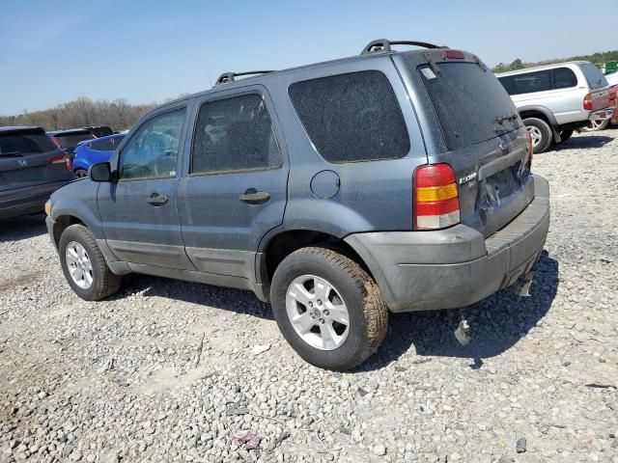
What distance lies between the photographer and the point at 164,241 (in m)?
3.77

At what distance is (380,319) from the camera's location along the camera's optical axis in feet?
9.02

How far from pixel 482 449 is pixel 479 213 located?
1227mm

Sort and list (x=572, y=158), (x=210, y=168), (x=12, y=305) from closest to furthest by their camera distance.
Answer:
(x=210, y=168)
(x=12, y=305)
(x=572, y=158)

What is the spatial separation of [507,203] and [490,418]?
1311 millimetres

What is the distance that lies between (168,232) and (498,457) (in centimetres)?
273

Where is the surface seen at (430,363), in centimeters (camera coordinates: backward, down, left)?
(-300, 85, -78)

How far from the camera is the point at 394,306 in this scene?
2676mm

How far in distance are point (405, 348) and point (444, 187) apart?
4.20 feet

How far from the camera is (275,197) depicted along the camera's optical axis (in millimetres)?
2951

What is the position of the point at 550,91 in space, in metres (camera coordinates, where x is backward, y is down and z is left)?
(-9.82, -2.97, -5.11)

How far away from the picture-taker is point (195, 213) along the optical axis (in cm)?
345

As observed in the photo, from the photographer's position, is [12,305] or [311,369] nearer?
[311,369]

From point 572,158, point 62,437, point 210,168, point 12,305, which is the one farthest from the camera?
point 572,158

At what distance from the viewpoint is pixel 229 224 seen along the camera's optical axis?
3252 mm

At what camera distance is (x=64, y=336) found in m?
4.04

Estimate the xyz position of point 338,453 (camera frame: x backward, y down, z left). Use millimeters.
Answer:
(-2354, 1126, -149)

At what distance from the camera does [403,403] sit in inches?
104

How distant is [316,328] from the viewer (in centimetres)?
310

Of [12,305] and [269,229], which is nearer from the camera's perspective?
[269,229]

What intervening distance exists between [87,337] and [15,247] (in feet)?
14.5

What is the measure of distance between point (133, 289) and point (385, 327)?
10.4 feet

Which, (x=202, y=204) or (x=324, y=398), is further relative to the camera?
(x=202, y=204)
